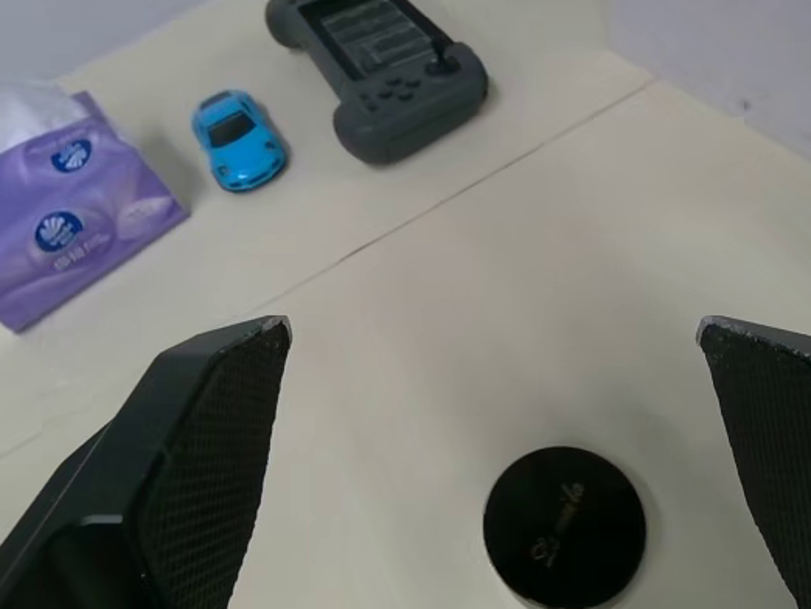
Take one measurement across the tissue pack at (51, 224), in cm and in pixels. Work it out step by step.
Actual span: about 8.3 cm
Opposite edges: (1, 153), (91, 280)
Apparent span = sqrt((91 - 1)^2 + (280 - 153)^2) = 156 px
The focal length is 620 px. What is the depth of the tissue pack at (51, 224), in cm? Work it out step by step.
Distance from the camera = focal length * actual span / apparent span = 620 * 8.3 / 156 = 33.0 cm
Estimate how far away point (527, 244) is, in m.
0.295
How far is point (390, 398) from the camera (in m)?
0.259
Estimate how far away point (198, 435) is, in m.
0.067
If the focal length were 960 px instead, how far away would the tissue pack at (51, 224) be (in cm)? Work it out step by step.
Distance from the camera = focal length * actual span / apparent span = 960 * 8.3 / 156 = 51.1 cm
